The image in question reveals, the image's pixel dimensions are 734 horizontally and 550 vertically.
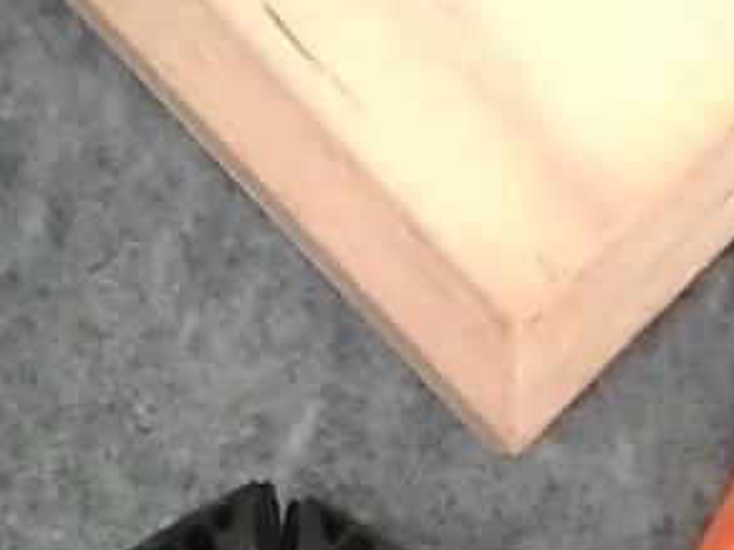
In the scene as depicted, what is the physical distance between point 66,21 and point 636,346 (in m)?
0.081

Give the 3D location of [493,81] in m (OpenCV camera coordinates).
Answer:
(0.016, -0.024, 0.145)

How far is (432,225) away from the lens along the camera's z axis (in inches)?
5.58

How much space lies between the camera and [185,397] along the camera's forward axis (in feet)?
0.444

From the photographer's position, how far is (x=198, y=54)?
131mm

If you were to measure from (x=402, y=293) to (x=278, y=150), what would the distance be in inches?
0.86

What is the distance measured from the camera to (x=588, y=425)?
5.69 inches

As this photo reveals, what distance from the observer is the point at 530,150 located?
145 mm

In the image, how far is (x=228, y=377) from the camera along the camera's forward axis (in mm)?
137

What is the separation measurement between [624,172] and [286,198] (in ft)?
0.147

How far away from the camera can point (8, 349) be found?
0.433ft

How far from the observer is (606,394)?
14.5cm

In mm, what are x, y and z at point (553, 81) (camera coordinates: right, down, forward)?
(23, -24, 147)

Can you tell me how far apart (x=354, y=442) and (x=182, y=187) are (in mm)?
37

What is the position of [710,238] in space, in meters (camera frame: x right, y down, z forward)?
(0.041, -0.004, 0.140)

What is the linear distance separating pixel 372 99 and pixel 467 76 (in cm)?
1.3

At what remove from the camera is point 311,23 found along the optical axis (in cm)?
14.1

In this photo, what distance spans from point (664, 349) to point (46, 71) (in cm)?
8.4
